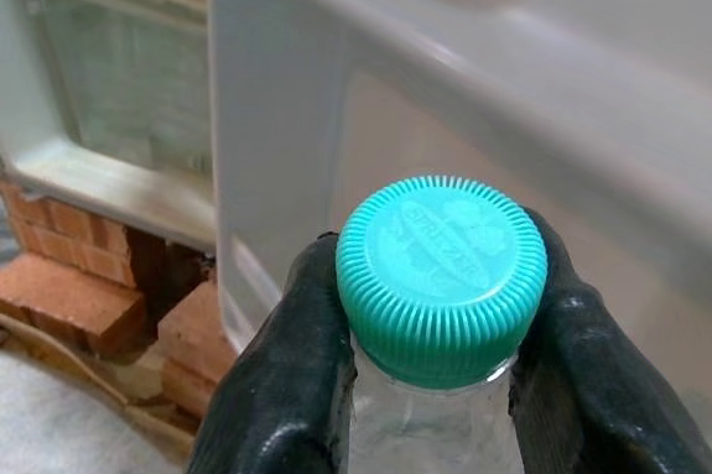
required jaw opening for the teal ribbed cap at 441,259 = 1.2 inches.
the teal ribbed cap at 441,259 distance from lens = 2.9 inches.
